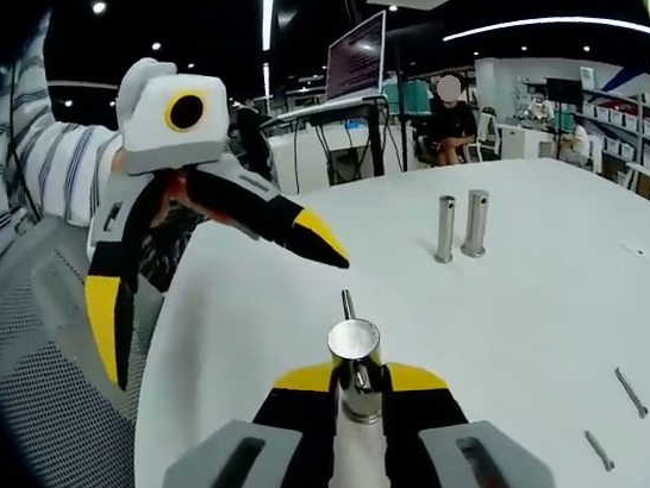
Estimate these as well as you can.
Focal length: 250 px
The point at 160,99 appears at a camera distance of 0.107 m.
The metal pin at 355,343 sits 0.090 m from the camera.
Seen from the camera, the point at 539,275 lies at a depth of 0.172 m.
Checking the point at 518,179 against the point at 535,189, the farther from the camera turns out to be the point at 518,179.
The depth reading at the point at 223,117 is 0.150 m.
